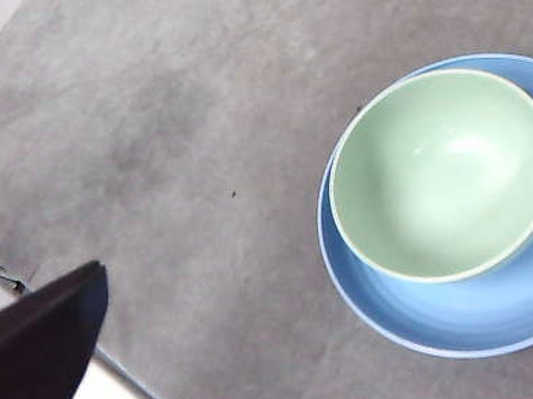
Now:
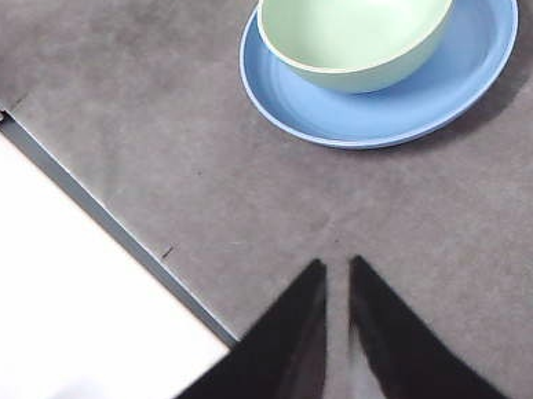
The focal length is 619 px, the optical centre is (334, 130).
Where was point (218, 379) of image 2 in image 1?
on the gripper
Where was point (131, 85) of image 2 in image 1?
[127, 238]
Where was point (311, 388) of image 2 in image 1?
on the gripper
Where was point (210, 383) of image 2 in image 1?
on the gripper
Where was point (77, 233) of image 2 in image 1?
out of view
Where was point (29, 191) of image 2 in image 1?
hidden
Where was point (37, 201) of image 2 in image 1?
hidden
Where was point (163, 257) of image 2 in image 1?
out of view
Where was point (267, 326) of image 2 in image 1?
on the gripper
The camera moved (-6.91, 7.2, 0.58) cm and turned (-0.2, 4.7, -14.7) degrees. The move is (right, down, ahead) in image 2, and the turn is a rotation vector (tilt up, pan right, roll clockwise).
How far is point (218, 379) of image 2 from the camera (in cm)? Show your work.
Match in image 1: it moves with the camera, so can't triangulate
Depth ≈ 8.0 cm
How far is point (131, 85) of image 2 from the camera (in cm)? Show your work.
Match in image 1: (127, 238)
Lens distortion: small
Without the rotation = (127, 238) rotated by (0.2, -4.7, 14.7) degrees = (48, 175)
Shift in y = 175 - 85 = 90 px
Pixels from centre = 175 - 130 = 45 px
Depth = (focal length * move down - pixels from centre * move ahead) / shift = (619 * 7.2 - 45 * 0.58) / 90 = (4456.8 - 26.1) / 90 = 4430.7 / 90 = 49.2 cm
